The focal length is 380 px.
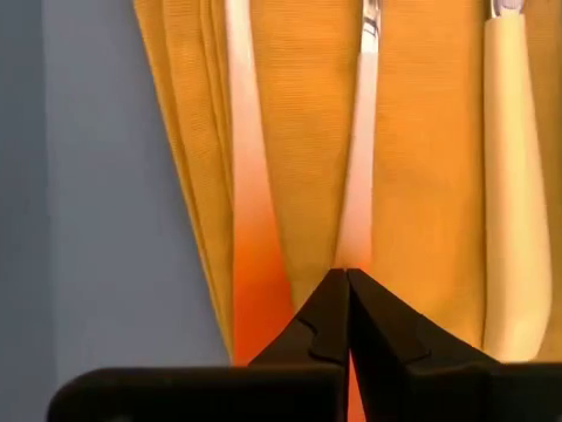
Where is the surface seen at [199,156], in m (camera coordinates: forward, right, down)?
(0.103, -0.022, -0.015)

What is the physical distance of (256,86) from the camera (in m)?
0.102

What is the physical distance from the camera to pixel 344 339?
0.067 m

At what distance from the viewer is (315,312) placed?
3.03 inches

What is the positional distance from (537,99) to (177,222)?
11.9cm

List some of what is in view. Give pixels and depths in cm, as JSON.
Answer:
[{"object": "mustard napkin", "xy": [420, 140], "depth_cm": 11.3}]

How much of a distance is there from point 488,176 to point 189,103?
9.3cm

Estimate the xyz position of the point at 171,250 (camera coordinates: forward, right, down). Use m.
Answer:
(0.112, -0.031, 0.011)

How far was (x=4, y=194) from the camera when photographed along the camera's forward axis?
10.3cm

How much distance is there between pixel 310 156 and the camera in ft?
0.356

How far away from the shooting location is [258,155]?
10.5 centimetres

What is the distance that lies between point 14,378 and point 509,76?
16.8 cm

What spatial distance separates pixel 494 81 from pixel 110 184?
0.115 metres

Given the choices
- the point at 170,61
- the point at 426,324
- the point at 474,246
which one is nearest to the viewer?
the point at 426,324

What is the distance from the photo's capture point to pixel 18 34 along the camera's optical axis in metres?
0.097

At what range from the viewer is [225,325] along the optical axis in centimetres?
11.1

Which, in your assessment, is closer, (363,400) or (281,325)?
(363,400)

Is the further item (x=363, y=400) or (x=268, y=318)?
(x=268, y=318)
